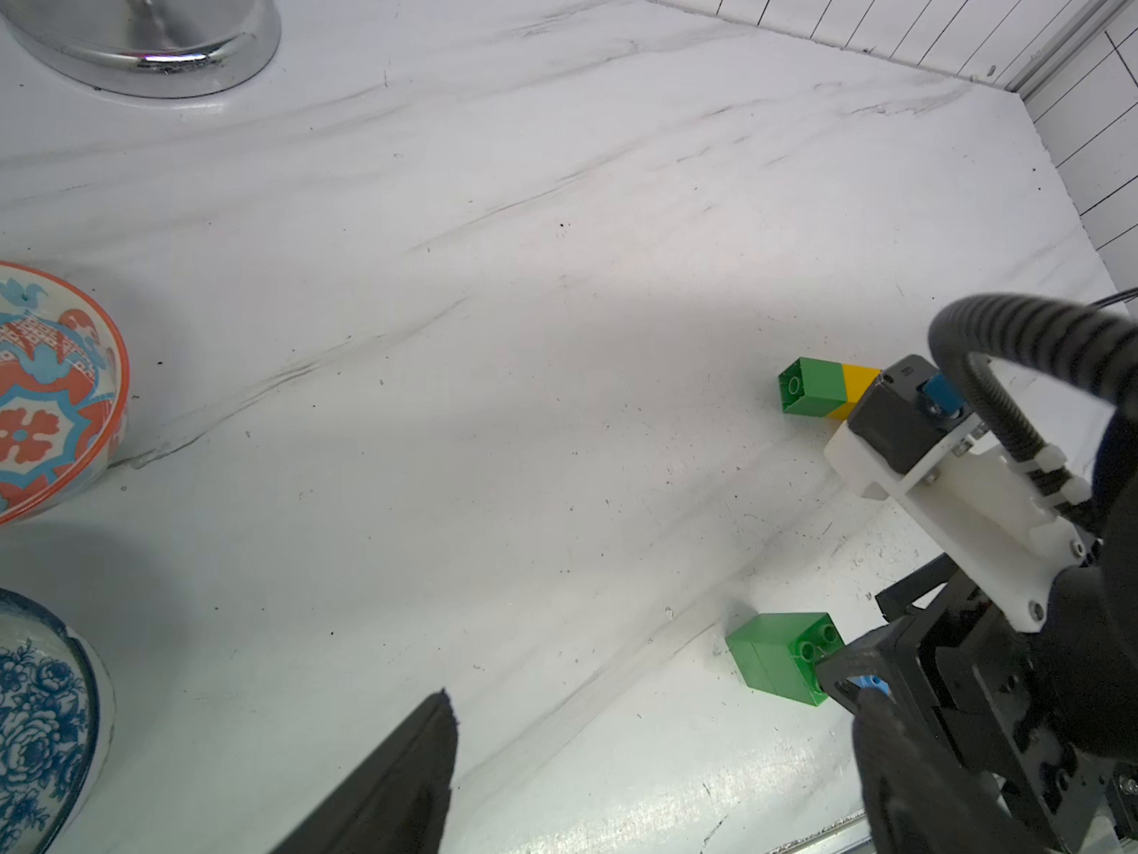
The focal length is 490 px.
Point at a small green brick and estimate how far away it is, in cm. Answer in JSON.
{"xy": [777, 647], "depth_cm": 26.6}
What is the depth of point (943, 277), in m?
0.506
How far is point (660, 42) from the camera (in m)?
0.478
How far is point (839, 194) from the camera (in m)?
0.494
